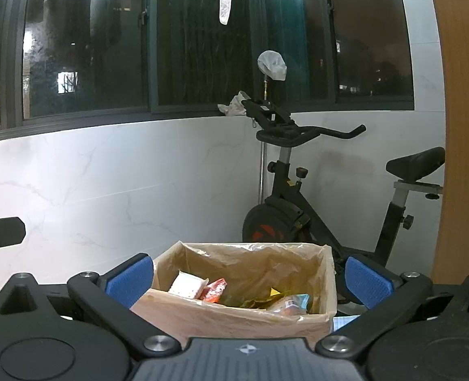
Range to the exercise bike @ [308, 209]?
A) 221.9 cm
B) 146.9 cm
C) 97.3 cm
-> B)
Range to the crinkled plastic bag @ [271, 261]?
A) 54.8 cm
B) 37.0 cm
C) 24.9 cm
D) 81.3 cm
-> A)
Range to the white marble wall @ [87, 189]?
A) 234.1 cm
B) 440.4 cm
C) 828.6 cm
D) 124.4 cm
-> D)
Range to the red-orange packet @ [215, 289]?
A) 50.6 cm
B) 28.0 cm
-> A)
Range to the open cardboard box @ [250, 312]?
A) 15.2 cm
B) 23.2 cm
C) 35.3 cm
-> C)
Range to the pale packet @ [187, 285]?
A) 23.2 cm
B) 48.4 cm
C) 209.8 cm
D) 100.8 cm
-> B)
